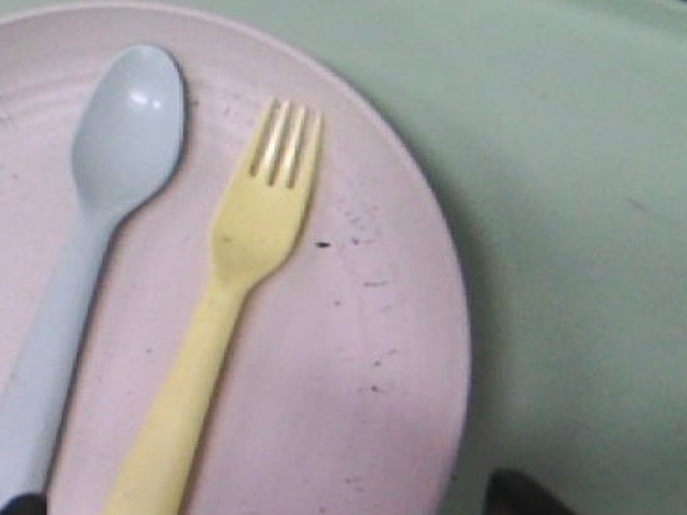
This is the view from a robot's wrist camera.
**Question:** How far into the scene is the surface at (280,334), counting from the camera, in mm? Format: JSON
**Answer:** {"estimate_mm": 264}

**Question:** What distance separates the plate at (359,344) from the camera, in mm? Format: JSON
**Answer:** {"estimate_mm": 263}

**Question:** How far off is the spoon at (70,288) from whoever took this picture, in mm? Format: JSON
**Answer:** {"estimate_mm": 256}

**Question:** What distance is the surface at (139,282) from the camera at, in mm? Format: JSON
**Answer:** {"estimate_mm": 265}

**Question:** How far is the surface at (637,23) beyond the fork at (200,361) as seen from the camera, in mm? Format: JSON
**Answer:** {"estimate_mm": 43}

**Question:** Relative to the camera, is the surface at (671,153) farther off than the surface at (241,489)? Format: JSON
**Answer:** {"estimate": true}

